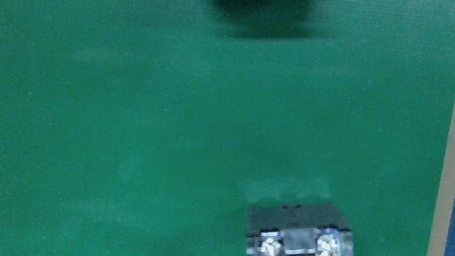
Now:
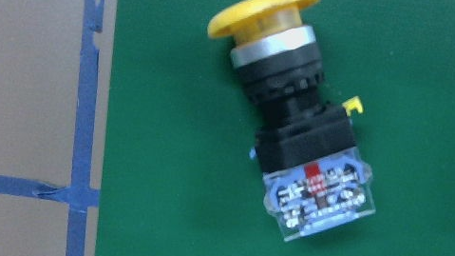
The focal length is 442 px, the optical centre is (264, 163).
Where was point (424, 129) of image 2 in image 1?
[355, 173]
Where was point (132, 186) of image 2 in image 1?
[19, 252]
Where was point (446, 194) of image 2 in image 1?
[381, 242]
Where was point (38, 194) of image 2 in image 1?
out of view
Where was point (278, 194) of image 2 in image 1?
moved
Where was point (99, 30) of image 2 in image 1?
out of view
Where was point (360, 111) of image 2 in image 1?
hidden
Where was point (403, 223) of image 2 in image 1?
out of view
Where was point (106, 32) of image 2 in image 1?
out of view
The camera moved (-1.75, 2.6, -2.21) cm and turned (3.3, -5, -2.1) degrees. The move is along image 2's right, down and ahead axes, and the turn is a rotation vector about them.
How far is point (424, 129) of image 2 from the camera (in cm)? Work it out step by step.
Match in image 1: (355, 173)
Lens distortion: small
Without the rotation = (355, 173) rotated by (-3.3, 5, 2.1) degrees = (395, 203)
Parallax in y = 203 − 129 = 74 px
Pixels from centre = 203 − 163 = 40 px
Depth = (focal length × move down − pixels from centre × move ahead) ÷ parallax = (442 × 2.6 − 40 × (-2.21)) ÷ 74 = (1149.2 − (-88.4)) ÷ 74 = 1237.6 ÷ 74 = 16.7 cm
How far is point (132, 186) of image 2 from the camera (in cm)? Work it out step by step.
Match in image 1: (19, 252)
Lens distortion: small
Without the rotation = (19, 252) rotated by (-3.3, 5, 2.1) degrees = (61, 266)
Parallax in y = 266 − 186 = 80 px
Pixels from centre = 266 − 163 = 103 px
Depth = (focal length × move down − pixels from centre × move ahead) ÷ parallax = (442 × 2.6 − 103 × (-2.21)) ÷ 80 = (1149.2 − (-227.63)) ÷ 80 = 1376.83 ÷ 80 = 17.2 cm
